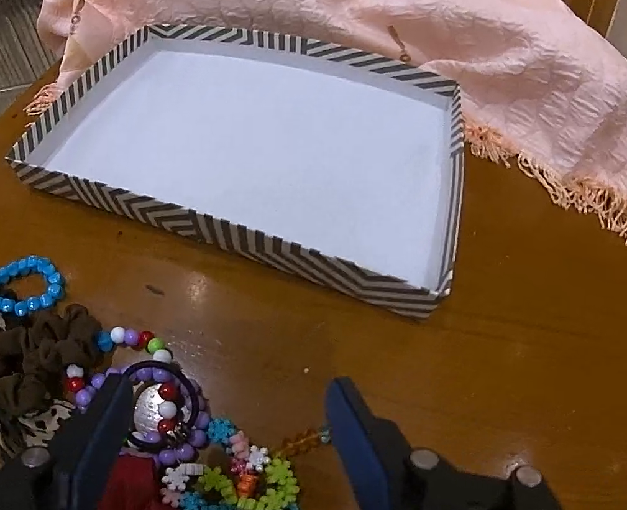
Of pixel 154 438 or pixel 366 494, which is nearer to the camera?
pixel 366 494

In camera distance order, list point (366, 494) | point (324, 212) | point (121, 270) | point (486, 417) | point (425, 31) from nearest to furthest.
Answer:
1. point (366, 494)
2. point (486, 417)
3. point (121, 270)
4. point (324, 212)
5. point (425, 31)

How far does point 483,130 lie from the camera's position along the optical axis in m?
0.33

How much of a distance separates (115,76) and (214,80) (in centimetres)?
10.4

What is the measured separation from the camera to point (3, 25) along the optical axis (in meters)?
0.58

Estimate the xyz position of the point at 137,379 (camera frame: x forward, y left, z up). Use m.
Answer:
(0.179, 0.092, -0.066)

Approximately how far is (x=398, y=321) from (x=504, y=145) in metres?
0.23

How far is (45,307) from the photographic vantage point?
192mm

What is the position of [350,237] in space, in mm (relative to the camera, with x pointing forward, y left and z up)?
(246, -24, 11)

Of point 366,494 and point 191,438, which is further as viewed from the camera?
point 191,438

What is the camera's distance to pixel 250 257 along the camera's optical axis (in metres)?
0.23

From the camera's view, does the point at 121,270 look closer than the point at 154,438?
No

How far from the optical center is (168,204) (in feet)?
0.67

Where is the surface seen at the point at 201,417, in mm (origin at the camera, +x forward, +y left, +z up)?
(170, 53, -81)

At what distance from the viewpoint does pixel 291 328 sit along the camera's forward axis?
0.21 metres

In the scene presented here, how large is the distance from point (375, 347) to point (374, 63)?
0.839 ft

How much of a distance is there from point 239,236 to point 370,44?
0.862ft

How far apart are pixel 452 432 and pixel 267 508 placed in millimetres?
108

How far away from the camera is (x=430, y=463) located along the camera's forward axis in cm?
7.5

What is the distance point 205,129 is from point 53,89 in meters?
0.23

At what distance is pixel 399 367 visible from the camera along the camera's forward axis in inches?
8.06

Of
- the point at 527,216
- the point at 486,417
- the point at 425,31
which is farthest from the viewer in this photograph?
the point at 425,31

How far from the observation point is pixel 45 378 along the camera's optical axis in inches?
6.06
